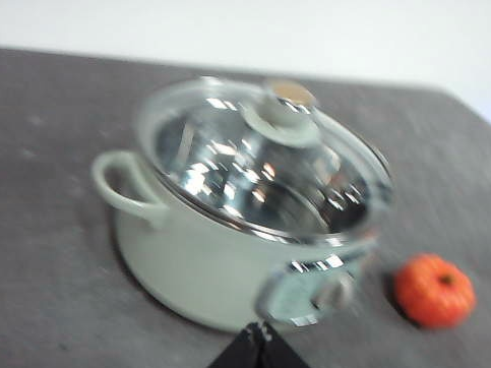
Let me know the depth of the orange pumpkin. -> 478 mm.
how far sideways is the orange pumpkin from the tool tip -> Right 183 mm.
Should the hand be moved left or right to match up with the knob at 335,292? -> Right.
Please tell me the depth of the knob at 335,292 as seen from the camera. -> 375 mm.
